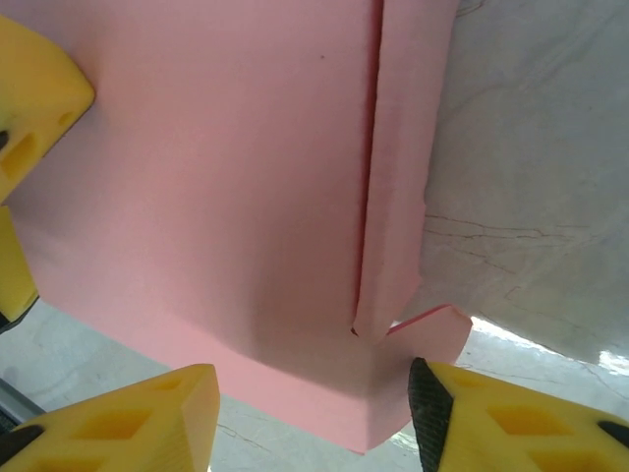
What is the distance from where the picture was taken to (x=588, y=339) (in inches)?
3.74

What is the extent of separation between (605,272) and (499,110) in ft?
0.148

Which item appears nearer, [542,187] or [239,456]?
[542,187]

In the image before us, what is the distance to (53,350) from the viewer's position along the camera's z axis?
261 millimetres

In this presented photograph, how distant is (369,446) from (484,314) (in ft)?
0.154

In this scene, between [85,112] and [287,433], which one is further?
[287,433]

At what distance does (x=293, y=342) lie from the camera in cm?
9.5

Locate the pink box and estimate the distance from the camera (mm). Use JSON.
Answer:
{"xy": [217, 197], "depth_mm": 92}

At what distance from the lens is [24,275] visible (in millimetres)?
160

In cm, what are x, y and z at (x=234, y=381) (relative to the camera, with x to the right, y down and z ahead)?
(-2.2, 4.2, 11.2)

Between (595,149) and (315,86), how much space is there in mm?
63

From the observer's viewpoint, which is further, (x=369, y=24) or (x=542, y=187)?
(x=542, y=187)

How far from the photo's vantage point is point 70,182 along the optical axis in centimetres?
12.1

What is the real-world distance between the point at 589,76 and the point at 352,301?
6.9cm

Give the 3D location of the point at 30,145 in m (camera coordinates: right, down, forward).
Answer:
(-0.058, -0.019, 0.080)

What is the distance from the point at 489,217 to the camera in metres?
0.098

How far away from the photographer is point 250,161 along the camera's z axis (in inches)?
3.30

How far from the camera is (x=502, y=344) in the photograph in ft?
0.349
